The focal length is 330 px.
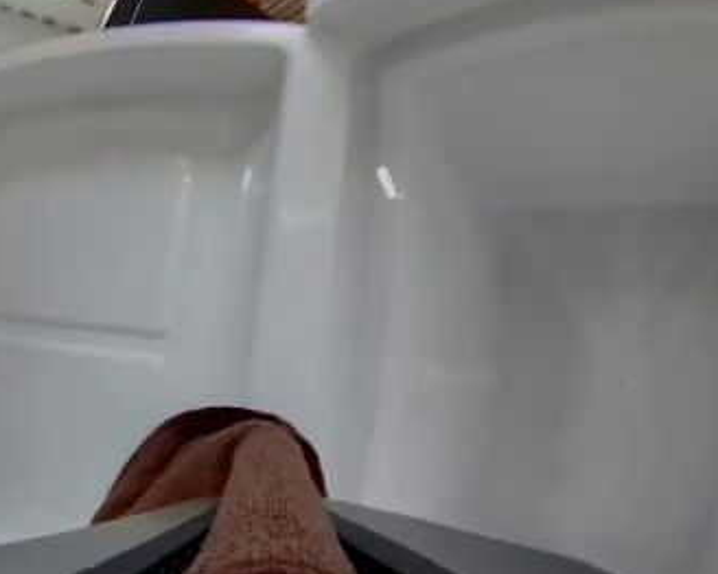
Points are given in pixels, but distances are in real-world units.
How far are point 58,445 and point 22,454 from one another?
3.2 centimetres

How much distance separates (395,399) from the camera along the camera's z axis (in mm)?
143

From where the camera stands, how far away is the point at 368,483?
0.448 feet

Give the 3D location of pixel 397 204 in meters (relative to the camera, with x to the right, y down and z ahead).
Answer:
(0.018, -0.037, 0.152)

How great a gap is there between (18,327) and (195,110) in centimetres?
16.9

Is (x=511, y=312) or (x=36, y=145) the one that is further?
(x=511, y=312)

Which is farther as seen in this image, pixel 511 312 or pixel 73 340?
pixel 511 312

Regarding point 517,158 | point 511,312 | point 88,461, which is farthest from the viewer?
point 511,312

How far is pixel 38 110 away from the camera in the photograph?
0.452ft

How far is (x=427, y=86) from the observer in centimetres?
15.0

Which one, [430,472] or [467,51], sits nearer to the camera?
[467,51]

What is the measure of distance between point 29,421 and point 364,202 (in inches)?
8.97

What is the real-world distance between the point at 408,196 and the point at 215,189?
0.099 m

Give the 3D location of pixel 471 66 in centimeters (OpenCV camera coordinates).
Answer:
(5.4, -9.7, 13.8)

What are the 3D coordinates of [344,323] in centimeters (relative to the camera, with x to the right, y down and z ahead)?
(-0.6, 1.5, 14.0)

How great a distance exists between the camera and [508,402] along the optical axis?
0.246 metres

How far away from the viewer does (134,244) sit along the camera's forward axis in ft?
0.498

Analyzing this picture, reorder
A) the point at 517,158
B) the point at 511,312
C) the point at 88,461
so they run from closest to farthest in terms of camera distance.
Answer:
the point at 88,461, the point at 517,158, the point at 511,312

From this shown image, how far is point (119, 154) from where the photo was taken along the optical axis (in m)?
0.154

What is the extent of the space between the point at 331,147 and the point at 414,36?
2.75 inches

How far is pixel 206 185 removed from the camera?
0.537 feet

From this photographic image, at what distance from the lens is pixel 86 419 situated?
134 mm

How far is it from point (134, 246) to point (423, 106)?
16.5 centimetres
